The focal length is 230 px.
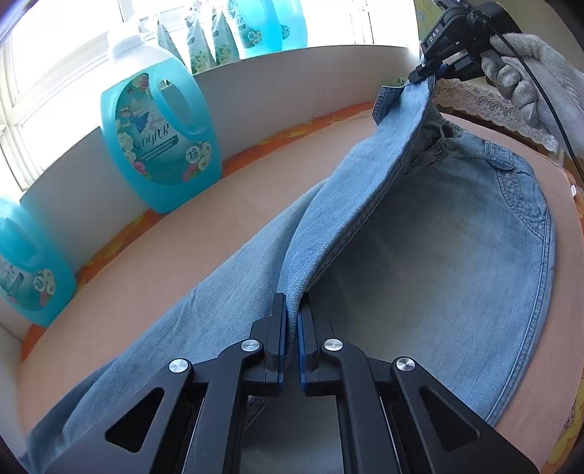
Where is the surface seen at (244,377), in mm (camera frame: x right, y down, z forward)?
(-15, 46, 65)

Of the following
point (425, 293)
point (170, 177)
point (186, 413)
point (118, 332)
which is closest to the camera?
point (186, 413)

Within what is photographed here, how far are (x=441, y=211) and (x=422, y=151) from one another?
116 millimetres

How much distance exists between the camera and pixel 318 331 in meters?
0.086

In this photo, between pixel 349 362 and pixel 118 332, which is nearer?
pixel 349 362

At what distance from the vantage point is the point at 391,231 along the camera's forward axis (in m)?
0.193

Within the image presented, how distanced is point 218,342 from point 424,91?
32.0cm

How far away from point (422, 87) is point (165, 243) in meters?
0.373

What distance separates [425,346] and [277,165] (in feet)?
1.002

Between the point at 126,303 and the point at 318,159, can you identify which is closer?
the point at 126,303

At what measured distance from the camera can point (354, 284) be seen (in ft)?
0.548

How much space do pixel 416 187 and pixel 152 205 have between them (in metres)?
0.365

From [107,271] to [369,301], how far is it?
0.339m

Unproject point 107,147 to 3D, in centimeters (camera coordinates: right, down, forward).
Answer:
(-25.7, -12.7, 23.1)

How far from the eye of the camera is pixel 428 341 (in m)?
0.122

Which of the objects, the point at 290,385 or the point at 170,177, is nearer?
the point at 290,385

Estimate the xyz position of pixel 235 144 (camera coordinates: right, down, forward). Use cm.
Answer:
(-10.9, -17.9, 41.5)

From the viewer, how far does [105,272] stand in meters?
0.256

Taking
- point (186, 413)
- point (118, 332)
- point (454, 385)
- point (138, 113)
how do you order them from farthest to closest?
1. point (138, 113)
2. point (118, 332)
3. point (454, 385)
4. point (186, 413)

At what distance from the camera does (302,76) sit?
1.391 ft

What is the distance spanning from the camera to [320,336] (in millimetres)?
83

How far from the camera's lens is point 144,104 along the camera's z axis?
0.725 feet

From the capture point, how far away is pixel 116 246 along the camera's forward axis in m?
0.299
